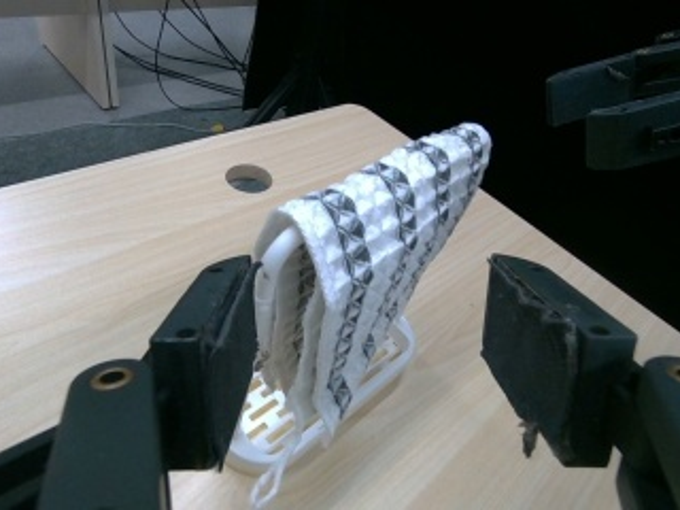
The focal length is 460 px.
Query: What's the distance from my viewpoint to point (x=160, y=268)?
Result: About 14.7 inches from the camera.
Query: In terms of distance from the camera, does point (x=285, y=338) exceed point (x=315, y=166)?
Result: nope
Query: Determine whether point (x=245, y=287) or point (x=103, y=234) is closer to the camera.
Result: Closer: point (x=245, y=287)
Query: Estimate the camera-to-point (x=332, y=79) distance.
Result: 57.0 inches.
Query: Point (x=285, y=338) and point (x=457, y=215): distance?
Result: Roughly 4.4 inches in a straight line.
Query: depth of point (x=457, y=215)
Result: I'd estimate 9.4 inches.
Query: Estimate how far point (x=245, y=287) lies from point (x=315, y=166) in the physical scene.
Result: roughly 17.7 inches
